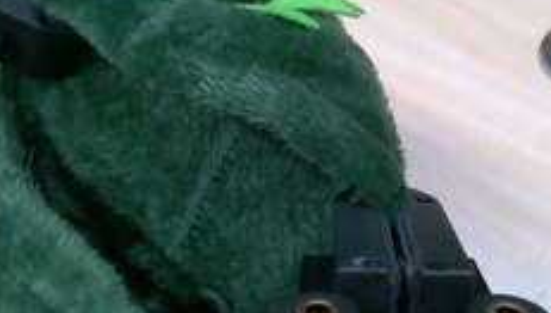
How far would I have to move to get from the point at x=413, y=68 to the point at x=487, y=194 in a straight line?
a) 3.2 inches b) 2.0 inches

a

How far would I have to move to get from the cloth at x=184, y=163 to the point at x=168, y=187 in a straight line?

0.4 inches.

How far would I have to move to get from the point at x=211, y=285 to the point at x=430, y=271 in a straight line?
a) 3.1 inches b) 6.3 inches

a

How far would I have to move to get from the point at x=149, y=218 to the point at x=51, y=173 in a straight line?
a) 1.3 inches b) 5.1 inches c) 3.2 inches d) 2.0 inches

a

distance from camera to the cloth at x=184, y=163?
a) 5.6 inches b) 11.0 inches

a

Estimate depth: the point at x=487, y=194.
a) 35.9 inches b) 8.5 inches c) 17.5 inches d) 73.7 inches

b

